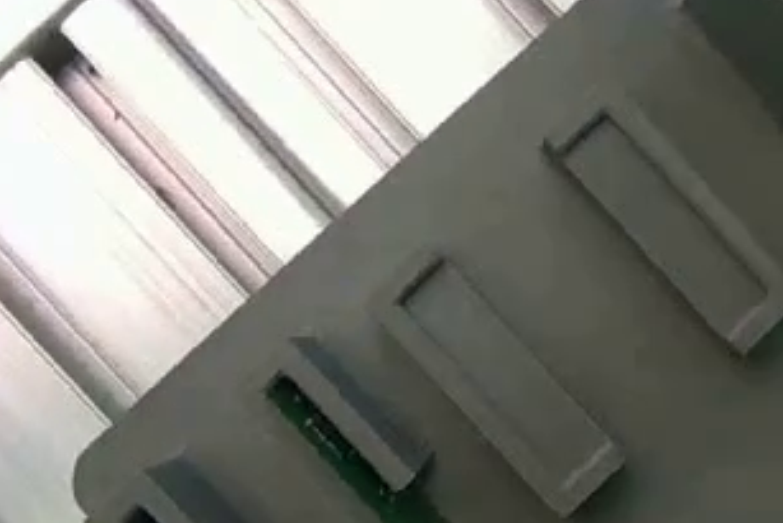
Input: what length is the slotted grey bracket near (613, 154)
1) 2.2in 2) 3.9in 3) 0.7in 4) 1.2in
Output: 1
